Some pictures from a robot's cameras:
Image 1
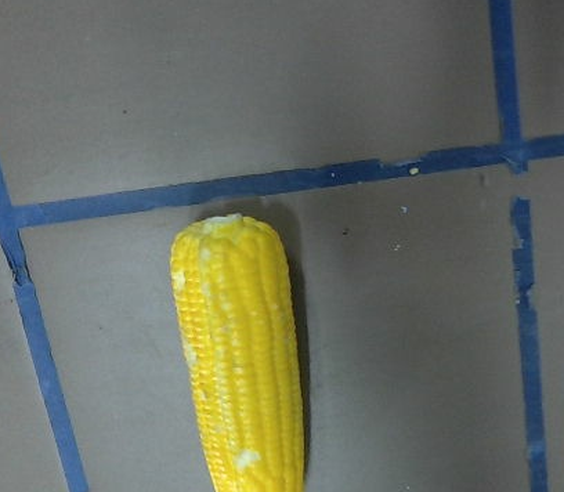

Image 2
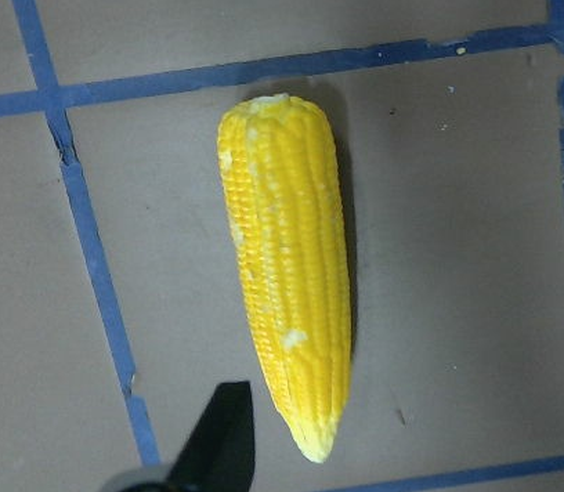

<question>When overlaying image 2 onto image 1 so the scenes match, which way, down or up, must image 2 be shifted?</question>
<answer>down</answer>
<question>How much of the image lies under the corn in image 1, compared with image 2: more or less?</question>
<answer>less</answer>
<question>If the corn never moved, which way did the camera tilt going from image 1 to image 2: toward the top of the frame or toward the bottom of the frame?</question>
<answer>toward the bottom of the frame</answer>
